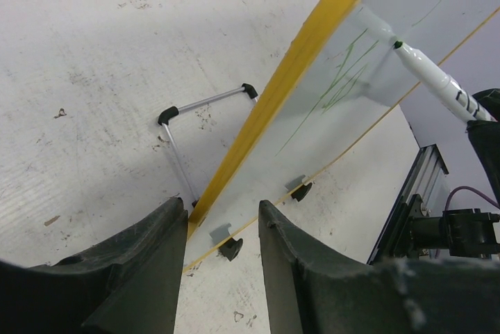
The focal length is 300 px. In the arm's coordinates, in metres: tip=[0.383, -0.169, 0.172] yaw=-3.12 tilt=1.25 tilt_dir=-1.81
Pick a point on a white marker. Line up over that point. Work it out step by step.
White marker: at (458, 101)
Spot straight below the gripper: (119, 226)
Gap right in the picture ≈ 0.077 m
Gap up in the picture ≈ 0.047 m
Picture right, in the arm's axes = (cos(yaw), sin(yaw)) = (cos(-3.12), sin(-3.12)) = (-1.000, -0.022)
Picture up, in the arm's axes = (-sin(yaw), cos(yaw)) = (0.022, -1.000)
Move = gap right × picture right + gap up × picture up = 0.077 × (-1.000, -0.022) + 0.047 × (0.022, -1.000) = (-0.076, -0.049) m
Goal = tip + move = (0.383, -0.169) + (-0.076, -0.049) = (0.307, -0.218) m
Distance to move = √((-0.076)² + (-0.049)²) = 0.090 m
Lined up already (within 0.02 m)? 0.090 ≥ 0.02, so no
